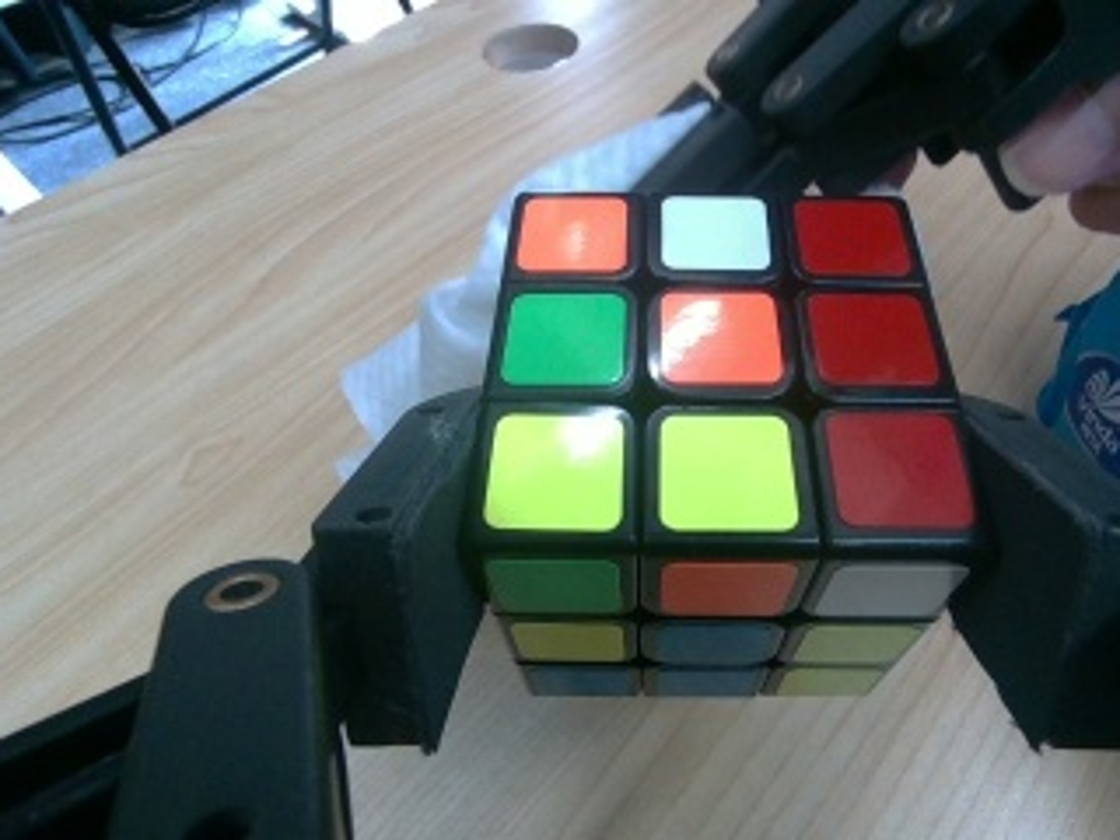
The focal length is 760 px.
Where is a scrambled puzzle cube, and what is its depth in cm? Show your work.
Position in the image: (726, 530)
Opposite edges: (481, 444), (960, 444)
Size in pixels = 960 - 481 = 479 px
True size ~ 4.9 cm
Distance = focal length * true size / size in pixels = 760 * 4.9 / 479 = 7.8 cm
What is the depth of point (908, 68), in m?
0.106
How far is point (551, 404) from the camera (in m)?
0.080
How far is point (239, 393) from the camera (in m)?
0.253
